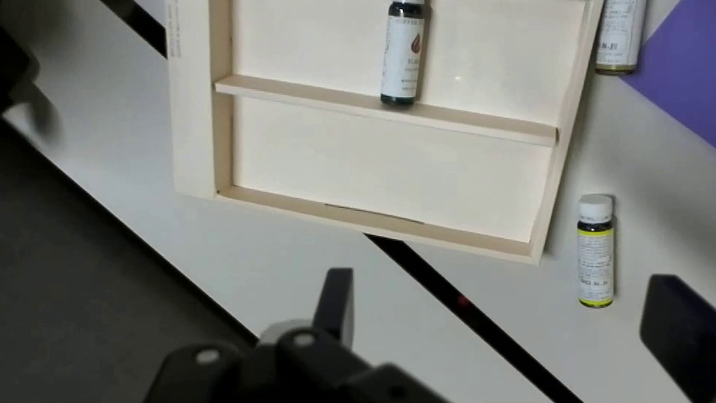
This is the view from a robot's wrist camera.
- Give a pixel on the divider, and its distance along the optical axis in cm.
- <324, 96>, 39.2 cm
- I'd like to know the distance between pixel <163, 351> and pixel <47, 387>. (Unit: cm)
- Approximately 8.9 cm.
- Tell me how far into the scene pixel <326, 197> sits, measured from the camera. (Unit: cm)
- I'd say 43.1 cm.
